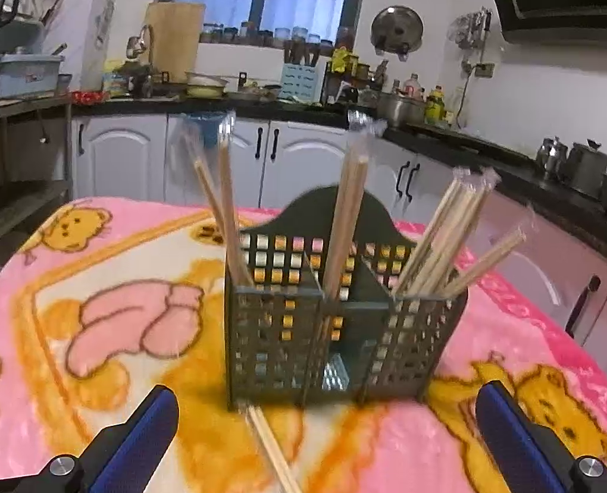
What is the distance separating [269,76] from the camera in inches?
71.13

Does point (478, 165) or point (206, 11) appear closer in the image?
point (478, 165)

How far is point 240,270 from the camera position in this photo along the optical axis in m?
0.225

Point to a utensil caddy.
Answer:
(343, 323)

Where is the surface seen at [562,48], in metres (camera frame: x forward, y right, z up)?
(1.012, 0.978, 0.820)

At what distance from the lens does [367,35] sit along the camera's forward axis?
5.873 ft

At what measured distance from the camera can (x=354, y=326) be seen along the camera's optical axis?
0.257 meters

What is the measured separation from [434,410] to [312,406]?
0.358 ft

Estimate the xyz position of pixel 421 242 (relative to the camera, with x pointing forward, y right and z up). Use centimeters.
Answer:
(30.7, 10.1, 0.4)

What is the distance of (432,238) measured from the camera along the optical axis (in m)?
0.297

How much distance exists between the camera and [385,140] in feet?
4.353

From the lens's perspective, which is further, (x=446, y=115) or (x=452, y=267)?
(x=446, y=115)

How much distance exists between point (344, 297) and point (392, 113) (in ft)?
4.482

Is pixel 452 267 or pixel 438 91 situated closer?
pixel 452 267

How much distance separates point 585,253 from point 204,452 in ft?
1.969

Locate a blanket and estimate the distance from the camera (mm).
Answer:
[24, 388], 225 mm

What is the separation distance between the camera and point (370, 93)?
69.07 inches

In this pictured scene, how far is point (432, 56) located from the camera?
185.2cm

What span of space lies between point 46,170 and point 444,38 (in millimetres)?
2171
